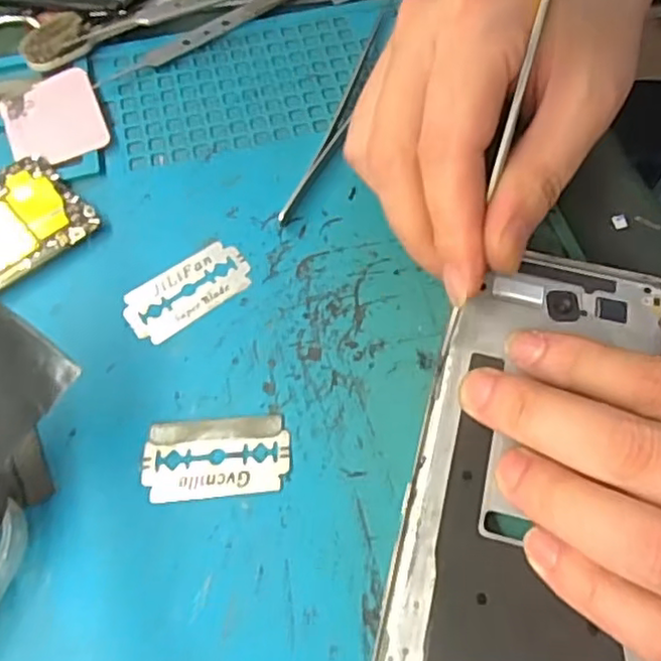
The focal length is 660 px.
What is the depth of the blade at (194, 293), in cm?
22.3
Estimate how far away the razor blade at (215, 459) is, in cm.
19.4
